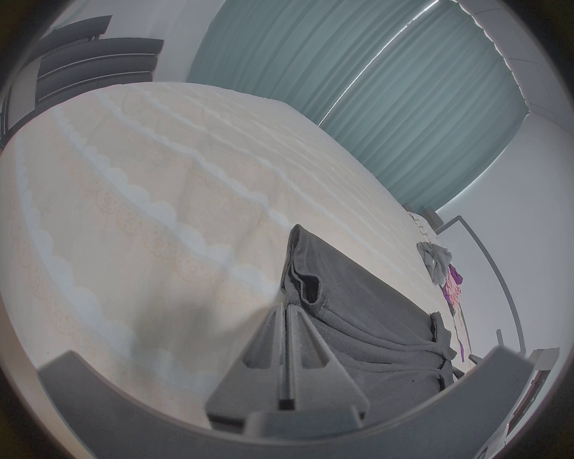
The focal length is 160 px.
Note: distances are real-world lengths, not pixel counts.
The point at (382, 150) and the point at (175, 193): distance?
approx 172.7 cm
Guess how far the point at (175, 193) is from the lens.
Close to 11.1 cm.
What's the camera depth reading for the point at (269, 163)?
Close to 22.9 cm.
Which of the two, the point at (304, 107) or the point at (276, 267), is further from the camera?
The point at (304, 107) sits farther back.
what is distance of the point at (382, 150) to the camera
About 127.2 cm.
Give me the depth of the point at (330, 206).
It's 26.3 cm away.
